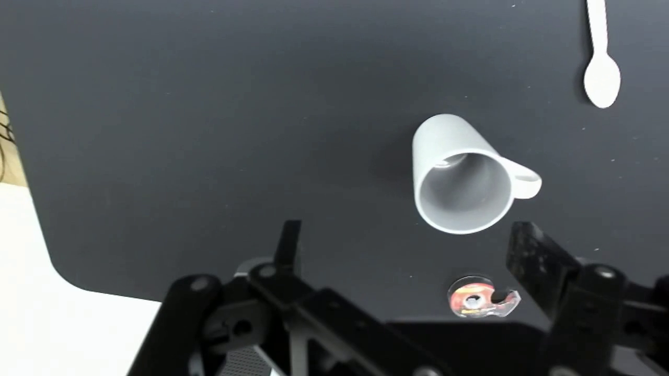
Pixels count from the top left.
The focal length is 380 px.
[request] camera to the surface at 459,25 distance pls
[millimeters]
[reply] 392 mm
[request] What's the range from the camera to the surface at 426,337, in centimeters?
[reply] 9.1 cm
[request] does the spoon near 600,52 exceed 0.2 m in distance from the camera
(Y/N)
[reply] Y
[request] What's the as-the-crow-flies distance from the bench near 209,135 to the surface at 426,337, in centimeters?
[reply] 44.1 cm
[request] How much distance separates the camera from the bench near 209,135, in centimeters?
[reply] 48.0 cm
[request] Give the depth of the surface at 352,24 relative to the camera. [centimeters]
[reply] 40.2 cm
